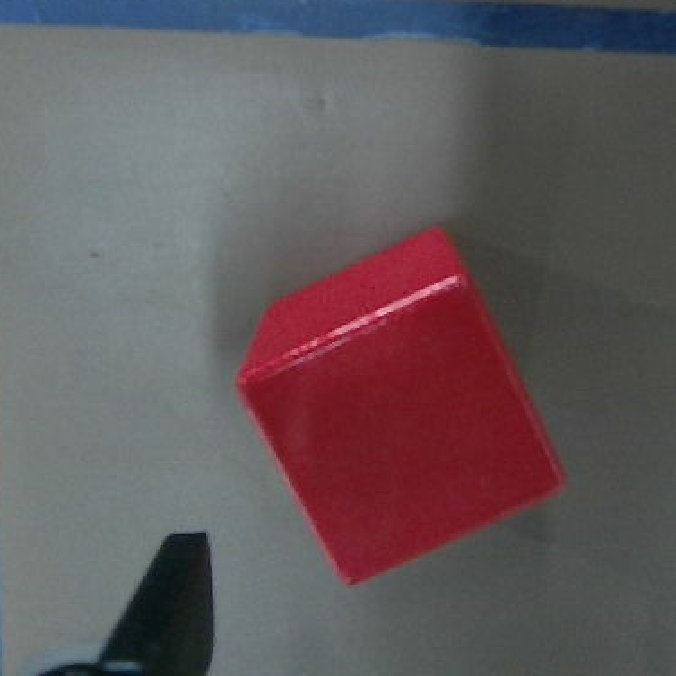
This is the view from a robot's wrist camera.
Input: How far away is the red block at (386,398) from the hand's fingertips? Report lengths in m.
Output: 0.033m
